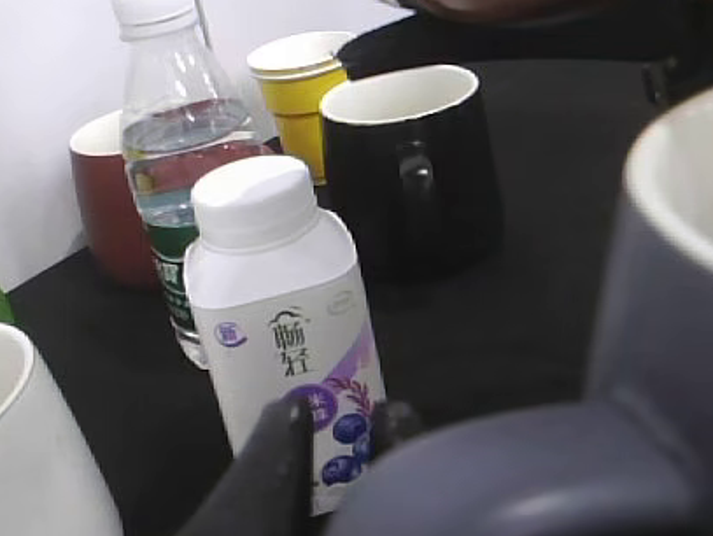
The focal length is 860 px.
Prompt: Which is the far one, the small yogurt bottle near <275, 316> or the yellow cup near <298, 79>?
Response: yellow cup

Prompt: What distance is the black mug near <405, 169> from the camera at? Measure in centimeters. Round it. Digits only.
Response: 39

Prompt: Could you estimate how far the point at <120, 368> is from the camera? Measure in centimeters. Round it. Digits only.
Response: 39

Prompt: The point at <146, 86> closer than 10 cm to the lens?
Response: no

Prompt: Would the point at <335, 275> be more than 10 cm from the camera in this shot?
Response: yes

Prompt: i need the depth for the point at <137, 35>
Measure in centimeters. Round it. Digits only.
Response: 32

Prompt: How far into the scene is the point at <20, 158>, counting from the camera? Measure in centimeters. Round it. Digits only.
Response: 48

